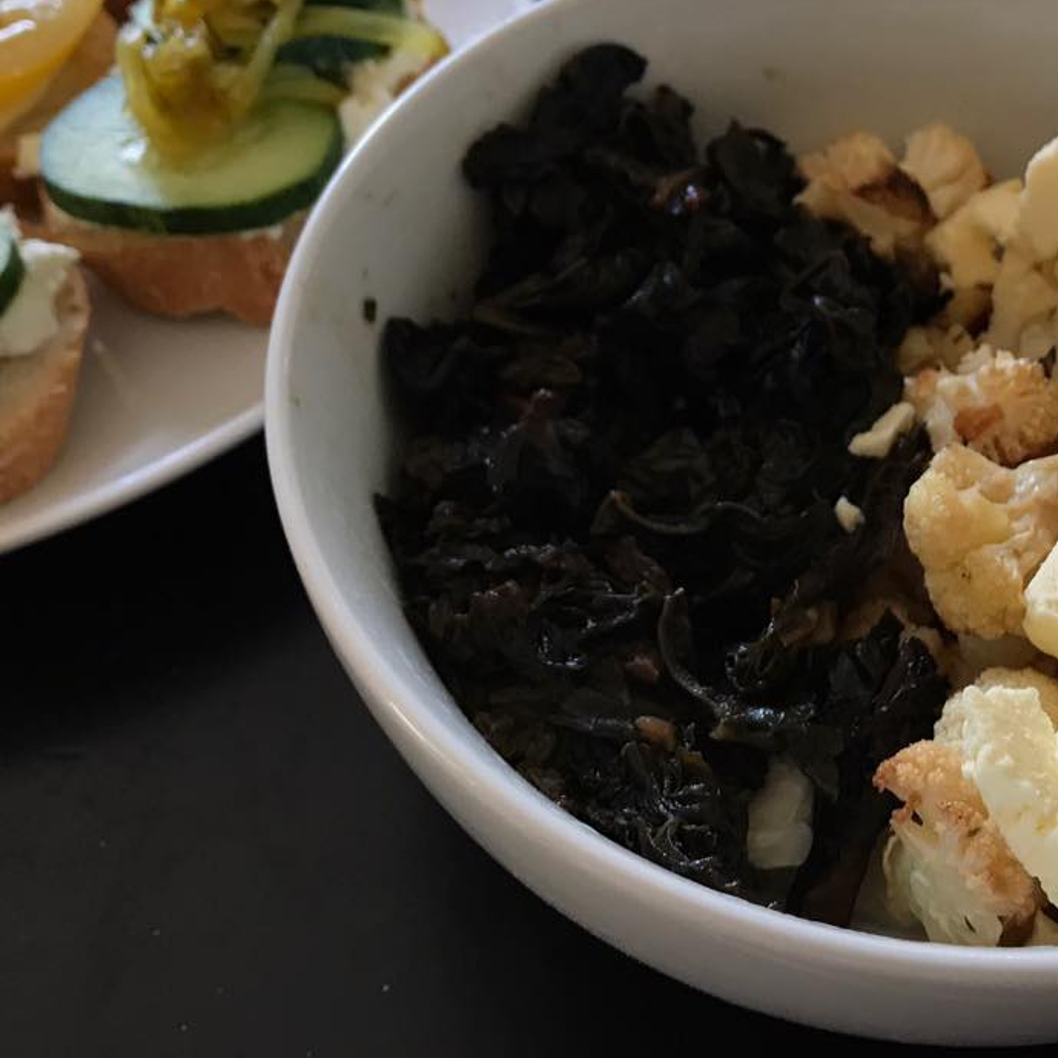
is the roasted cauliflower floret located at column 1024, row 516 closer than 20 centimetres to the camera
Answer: no
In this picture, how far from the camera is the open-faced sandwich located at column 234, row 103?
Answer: The open-faced sandwich located at column 234, row 103 appears at a camera distance of 35.8 centimetres.
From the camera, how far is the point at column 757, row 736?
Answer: From the viewpoint of this photo, the point at column 757, row 736 is 26.5 centimetres away.
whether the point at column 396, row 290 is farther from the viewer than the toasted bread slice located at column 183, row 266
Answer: no
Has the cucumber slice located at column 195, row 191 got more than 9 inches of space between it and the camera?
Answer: yes
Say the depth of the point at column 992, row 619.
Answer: The point at column 992, row 619 has a depth from the camera of 26.8 centimetres.
